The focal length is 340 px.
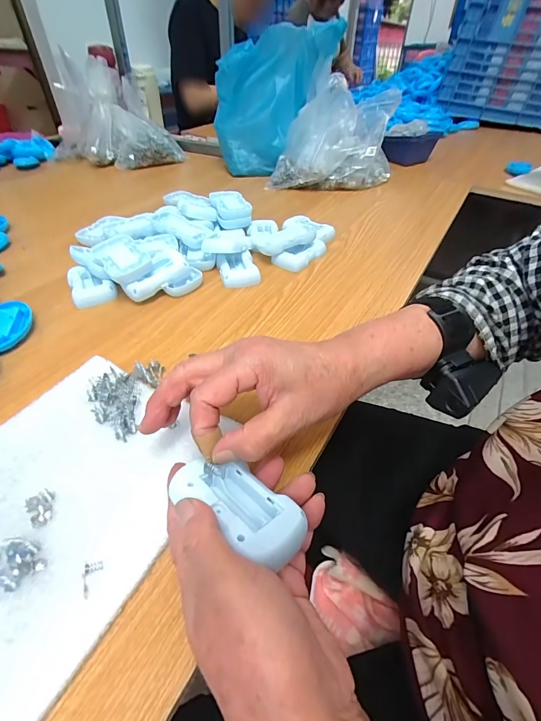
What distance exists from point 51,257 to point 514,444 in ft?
2.084

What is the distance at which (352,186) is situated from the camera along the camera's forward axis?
768mm

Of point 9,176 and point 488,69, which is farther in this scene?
point 488,69

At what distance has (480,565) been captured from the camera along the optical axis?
0.223 meters

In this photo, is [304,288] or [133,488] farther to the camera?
[304,288]

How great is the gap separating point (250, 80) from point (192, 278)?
1.782 feet

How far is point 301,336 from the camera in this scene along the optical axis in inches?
16.03

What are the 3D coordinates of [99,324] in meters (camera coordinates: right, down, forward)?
(-0.207, -0.044, 0.418)

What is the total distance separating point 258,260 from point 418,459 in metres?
0.416

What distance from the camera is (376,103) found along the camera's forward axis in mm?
704

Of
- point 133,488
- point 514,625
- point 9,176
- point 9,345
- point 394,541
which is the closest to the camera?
point 514,625

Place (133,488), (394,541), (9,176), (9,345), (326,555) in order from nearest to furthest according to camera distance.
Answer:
(133,488)
(9,345)
(326,555)
(394,541)
(9,176)

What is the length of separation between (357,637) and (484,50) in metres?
1.674

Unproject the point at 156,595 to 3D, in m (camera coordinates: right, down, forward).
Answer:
(-0.072, 0.148, 0.217)

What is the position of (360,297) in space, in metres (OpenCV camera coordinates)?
(0.123, -0.086, 0.471)

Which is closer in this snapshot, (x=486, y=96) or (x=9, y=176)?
(x=9, y=176)

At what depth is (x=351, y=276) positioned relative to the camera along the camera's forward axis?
506 millimetres

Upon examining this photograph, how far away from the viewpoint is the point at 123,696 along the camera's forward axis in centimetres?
18.5

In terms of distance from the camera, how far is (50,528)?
0.239 metres

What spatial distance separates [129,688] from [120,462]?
0.457ft

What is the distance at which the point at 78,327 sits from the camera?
415mm

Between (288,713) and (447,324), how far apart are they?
0.254 meters

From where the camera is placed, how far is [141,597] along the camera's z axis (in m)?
0.216
